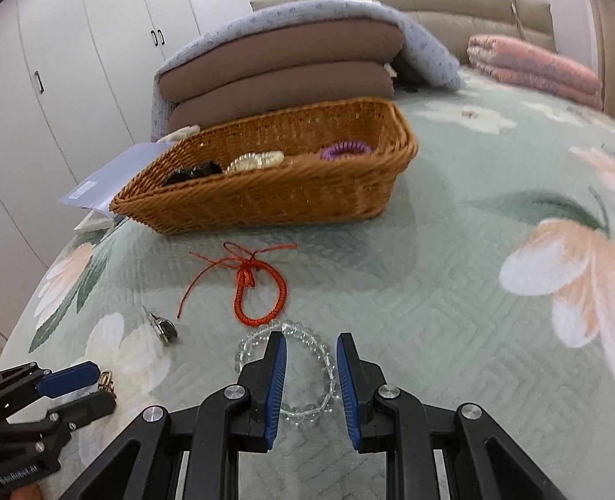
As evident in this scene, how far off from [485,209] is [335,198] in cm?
13.0

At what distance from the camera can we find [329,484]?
0.085m

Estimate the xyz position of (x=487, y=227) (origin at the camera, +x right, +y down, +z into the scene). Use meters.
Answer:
(0.138, -0.020, 0.178)

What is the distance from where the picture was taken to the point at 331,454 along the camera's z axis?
96mm

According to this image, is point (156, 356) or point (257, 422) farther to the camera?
point (156, 356)

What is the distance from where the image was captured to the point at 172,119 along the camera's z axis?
2.111 feet

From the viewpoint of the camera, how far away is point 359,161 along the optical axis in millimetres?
153

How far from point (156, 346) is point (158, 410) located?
12.1cm

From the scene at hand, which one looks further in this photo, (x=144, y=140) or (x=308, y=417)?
(x=144, y=140)

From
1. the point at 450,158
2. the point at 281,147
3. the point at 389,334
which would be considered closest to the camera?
the point at 389,334

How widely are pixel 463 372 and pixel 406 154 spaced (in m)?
0.128

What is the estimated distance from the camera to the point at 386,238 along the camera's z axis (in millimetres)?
193

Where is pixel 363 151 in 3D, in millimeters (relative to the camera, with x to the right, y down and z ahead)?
(58, -104, 270)

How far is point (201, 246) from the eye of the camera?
0.235 metres

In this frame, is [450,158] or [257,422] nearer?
[257,422]

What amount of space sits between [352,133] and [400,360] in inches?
10.23

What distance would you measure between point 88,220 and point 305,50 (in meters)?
0.570

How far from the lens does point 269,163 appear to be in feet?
0.880

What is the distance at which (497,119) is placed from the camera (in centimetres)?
36.8

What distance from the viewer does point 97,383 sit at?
14.7 centimetres

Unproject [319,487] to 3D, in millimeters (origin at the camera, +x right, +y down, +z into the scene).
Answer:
(5, 102, 85)

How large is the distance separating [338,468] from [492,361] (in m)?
0.092

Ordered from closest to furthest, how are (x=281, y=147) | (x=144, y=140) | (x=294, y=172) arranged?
1. (x=294, y=172)
2. (x=281, y=147)
3. (x=144, y=140)
